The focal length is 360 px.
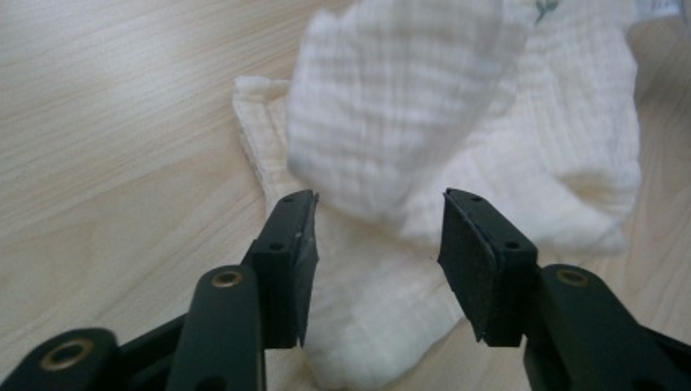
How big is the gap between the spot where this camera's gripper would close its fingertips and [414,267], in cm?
4.2

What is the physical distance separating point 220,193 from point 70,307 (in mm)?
66

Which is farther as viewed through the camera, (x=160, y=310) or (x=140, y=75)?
(x=140, y=75)

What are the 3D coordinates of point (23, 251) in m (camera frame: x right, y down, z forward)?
(-0.119, 0.021, 0.130)

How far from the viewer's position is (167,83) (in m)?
0.187

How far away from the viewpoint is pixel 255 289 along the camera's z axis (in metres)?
0.065

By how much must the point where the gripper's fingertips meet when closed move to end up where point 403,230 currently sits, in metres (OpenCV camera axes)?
(0.016, 0.008, 0.042)

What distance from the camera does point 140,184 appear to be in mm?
152

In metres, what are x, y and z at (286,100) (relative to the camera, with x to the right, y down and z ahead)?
(-0.032, -0.051, 0.187)

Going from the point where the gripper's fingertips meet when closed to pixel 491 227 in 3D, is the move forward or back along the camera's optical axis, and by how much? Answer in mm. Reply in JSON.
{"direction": "back", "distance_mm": 36}

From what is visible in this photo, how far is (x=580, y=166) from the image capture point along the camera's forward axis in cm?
19.3

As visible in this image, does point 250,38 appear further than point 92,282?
Yes

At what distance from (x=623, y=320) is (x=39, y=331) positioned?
16.0 cm

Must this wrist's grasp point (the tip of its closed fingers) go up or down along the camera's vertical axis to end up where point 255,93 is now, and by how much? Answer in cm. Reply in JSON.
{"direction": "up", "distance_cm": 6.1}

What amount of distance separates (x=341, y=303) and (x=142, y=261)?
0.078 metres

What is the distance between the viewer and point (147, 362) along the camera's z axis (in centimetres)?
6.1

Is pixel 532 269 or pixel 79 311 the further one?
pixel 79 311

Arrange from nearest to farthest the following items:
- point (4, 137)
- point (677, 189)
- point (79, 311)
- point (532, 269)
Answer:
1. point (532, 269)
2. point (79, 311)
3. point (4, 137)
4. point (677, 189)

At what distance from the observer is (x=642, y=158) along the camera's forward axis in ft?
0.701

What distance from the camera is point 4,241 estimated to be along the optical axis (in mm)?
131

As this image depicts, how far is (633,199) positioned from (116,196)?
0.839 ft

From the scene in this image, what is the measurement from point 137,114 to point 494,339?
181 mm

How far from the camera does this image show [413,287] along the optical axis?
0.137 m

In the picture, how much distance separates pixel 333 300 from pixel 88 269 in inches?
3.60

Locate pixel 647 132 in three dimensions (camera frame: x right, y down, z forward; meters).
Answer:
(0.197, -0.041, 0.229)

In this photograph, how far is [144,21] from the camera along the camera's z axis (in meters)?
0.212

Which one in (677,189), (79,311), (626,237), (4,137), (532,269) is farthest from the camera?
(677,189)
